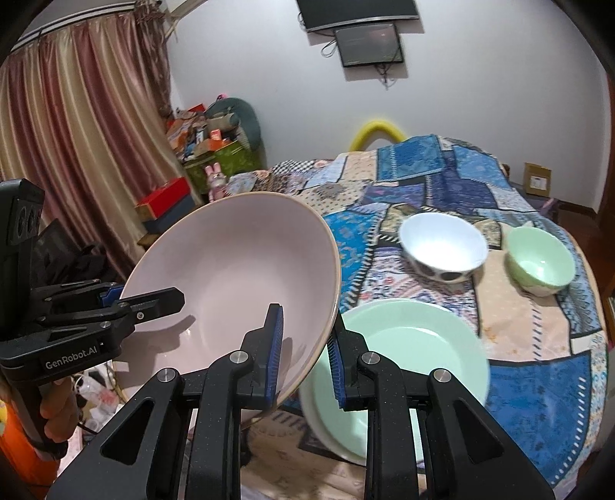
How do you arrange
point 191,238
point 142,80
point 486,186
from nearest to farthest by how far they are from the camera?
point 191,238 → point 486,186 → point 142,80

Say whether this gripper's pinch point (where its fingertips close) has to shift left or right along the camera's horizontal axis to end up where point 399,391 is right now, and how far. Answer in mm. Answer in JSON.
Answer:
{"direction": "right", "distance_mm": 28}

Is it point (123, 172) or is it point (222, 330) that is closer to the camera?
point (222, 330)

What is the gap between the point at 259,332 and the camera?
0.092 metres

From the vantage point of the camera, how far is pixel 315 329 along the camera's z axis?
0.112 meters

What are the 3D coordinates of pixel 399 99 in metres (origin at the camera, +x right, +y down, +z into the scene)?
(0.635, -1.010, 1.201)

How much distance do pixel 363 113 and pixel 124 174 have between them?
1742 mm

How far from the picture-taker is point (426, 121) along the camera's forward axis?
1.225 meters

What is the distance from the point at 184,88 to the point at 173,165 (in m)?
0.855

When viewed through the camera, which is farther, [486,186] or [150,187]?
[150,187]

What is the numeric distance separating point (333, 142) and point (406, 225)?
1462mm

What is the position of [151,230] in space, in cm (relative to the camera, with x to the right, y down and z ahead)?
(-75.1, -12.6, 102.0)

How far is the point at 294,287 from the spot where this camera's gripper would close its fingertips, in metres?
0.024

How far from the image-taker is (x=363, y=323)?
26.6 cm

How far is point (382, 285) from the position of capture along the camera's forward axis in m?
0.317

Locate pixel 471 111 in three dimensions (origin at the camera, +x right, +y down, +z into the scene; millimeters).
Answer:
(1101, -932, 1023)

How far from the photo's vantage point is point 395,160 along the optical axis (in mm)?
778

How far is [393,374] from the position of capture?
0.215 feet

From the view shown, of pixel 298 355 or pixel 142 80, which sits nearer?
pixel 298 355

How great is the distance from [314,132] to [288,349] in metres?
1.743

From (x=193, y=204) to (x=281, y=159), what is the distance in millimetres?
947

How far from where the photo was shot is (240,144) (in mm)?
1626

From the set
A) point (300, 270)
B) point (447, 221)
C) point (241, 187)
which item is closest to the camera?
point (300, 270)

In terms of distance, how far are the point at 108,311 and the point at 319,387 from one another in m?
0.203

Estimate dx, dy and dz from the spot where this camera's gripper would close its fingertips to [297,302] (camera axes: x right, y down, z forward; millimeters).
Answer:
(-3, -9, 10)

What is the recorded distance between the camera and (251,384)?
67 millimetres

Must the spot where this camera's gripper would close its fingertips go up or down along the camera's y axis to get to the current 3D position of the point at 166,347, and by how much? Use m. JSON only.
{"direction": "down", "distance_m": 0.028}
